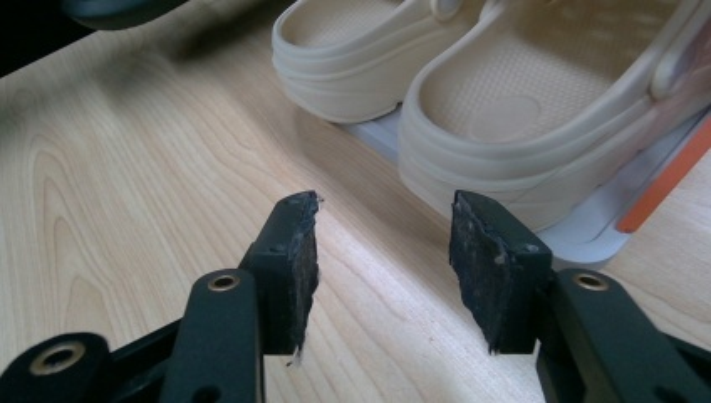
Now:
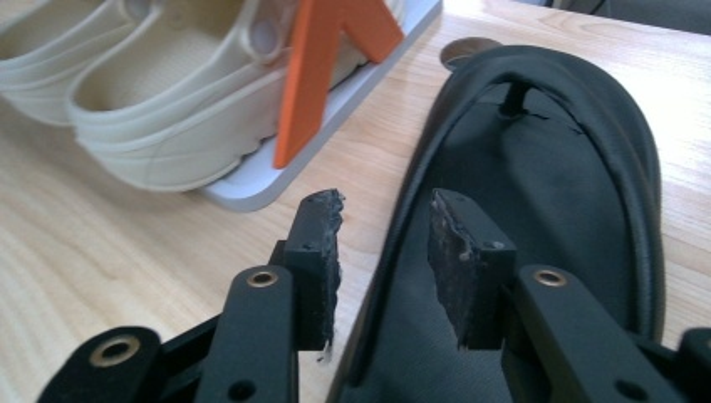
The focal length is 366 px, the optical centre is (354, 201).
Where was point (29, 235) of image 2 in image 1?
hidden
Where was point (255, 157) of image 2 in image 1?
[581, 206]
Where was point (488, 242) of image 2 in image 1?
on the gripper
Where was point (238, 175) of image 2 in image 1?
[564, 228]
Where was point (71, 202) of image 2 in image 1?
[334, 209]
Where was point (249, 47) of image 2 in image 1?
[665, 80]
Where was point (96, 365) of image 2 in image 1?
on the gripper
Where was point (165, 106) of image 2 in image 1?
[559, 146]
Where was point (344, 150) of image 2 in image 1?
[692, 216]
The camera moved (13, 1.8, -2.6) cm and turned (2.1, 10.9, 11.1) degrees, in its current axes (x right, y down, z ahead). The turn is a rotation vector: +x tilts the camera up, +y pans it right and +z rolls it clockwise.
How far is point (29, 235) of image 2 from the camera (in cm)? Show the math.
Same point in image 1: hidden, so can't triangulate
Estimated depth ≈ 21.7 cm
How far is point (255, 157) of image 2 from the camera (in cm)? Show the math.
Same point in image 1: (581, 206)
Lens distortion: small
Corrected for the turn = (581, 206) rotated by (-2.1, -10.9, -11.1) degrees = (492, 185)
Parallax in x = 492 - 255 = 237 px
Pixels from centre = 492 - 354 = 138 px
Depth = (focal length * move right - pixels from centre * move ahead) / parallax = (366 * 13 - 138 * (-2.6)) / 237 = (4758 - (-358.8)) / 237 = 5116.8 / 237 = 21.6 cm
